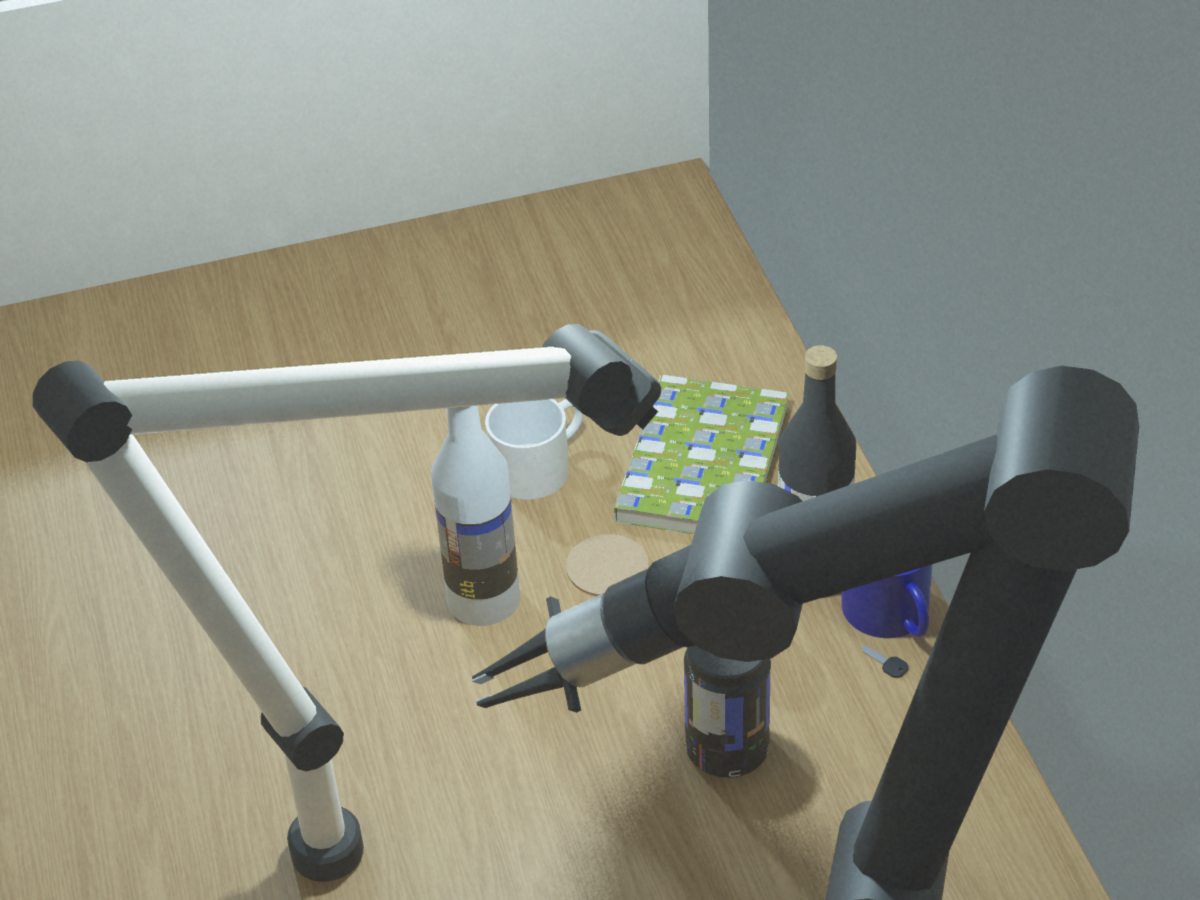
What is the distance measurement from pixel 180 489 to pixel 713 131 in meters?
1.771

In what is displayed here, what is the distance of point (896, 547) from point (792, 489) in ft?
2.021

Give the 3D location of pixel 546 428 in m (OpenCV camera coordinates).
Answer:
(-0.059, -0.024, 2.503)

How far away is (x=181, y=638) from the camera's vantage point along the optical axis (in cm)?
234.4

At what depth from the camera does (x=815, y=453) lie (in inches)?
87.15

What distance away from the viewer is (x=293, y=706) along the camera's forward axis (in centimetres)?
195.7

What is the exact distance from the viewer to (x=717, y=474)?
2453 millimetres

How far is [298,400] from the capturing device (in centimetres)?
168.5

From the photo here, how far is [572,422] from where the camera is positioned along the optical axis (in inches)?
98.82

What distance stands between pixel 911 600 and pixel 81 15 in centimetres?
110.8

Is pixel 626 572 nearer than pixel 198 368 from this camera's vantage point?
Yes

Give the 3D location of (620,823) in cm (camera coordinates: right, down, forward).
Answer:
(1.9, 35.3, 215.4)

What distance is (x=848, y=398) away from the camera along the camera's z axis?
3.520m

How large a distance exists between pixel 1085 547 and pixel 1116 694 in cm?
160.0

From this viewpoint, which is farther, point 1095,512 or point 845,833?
point 845,833

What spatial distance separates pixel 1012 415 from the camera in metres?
1.570

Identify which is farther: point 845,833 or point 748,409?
point 748,409
